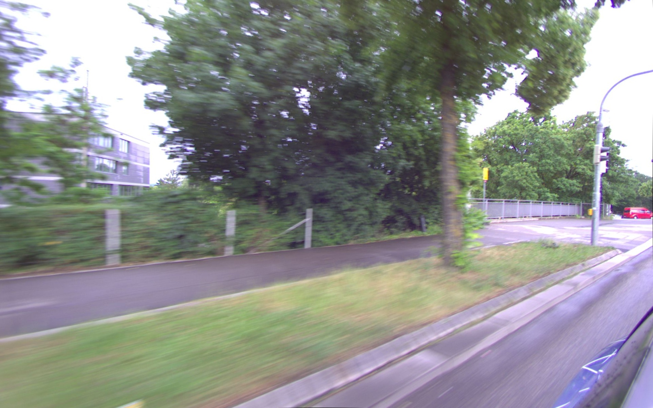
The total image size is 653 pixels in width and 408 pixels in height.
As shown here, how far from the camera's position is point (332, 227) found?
1068 centimetres

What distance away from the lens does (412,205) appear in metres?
14.1

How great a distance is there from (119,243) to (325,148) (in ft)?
20.1

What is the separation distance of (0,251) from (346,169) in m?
7.86

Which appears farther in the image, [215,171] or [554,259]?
[215,171]

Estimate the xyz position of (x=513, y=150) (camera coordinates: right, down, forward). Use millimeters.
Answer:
(20980, -5202, 37053)

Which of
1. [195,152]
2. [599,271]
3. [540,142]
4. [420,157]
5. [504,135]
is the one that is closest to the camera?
[599,271]

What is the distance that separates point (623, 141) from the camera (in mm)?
30546

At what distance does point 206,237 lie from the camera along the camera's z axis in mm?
8368

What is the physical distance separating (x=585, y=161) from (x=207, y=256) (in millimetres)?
35712

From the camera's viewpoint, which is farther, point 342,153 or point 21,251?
point 342,153

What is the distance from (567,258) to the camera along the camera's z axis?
301 inches

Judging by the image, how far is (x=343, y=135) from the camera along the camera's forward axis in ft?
30.9

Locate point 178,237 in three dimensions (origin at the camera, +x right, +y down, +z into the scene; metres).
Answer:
(-3.65, 0.91, 8.61)

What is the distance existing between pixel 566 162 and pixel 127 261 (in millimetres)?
37040

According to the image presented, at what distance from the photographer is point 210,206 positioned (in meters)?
9.07

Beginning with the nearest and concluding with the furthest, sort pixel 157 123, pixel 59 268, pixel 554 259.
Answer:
pixel 59 268
pixel 554 259
pixel 157 123

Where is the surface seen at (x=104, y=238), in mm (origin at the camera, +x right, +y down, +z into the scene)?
(-4437, 750, 6881)

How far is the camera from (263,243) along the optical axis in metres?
8.95

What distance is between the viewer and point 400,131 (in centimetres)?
1159

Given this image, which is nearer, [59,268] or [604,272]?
[59,268]

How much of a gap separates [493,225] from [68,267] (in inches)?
664

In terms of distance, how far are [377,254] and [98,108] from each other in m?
10.8
